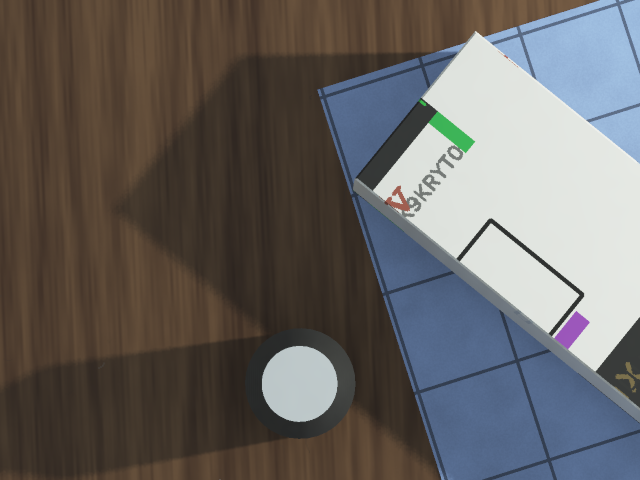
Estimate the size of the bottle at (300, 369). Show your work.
True size ≈ 4.5 cm
Endpoints: (300, 328), (300, 438)
Size in the image = 438 − 328 = 110 px
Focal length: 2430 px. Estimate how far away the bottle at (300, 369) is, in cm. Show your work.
Depth = focal length × true size ÷ size in the image = 2430 × 4.5 ÷ 110 = 99.4 cm
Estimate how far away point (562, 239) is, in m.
0.989
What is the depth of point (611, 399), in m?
1.044
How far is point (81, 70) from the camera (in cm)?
105.9
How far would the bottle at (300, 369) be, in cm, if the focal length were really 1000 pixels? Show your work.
Depth = focal length × true size ÷ size in the image = 1000 × 4.5 ÷ 110 = 40.9 cm
